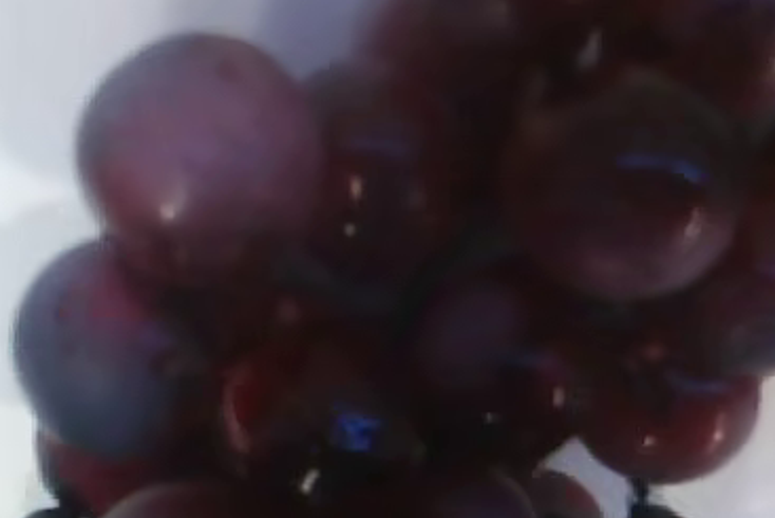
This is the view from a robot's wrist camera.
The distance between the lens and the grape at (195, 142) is 0.07 meters.
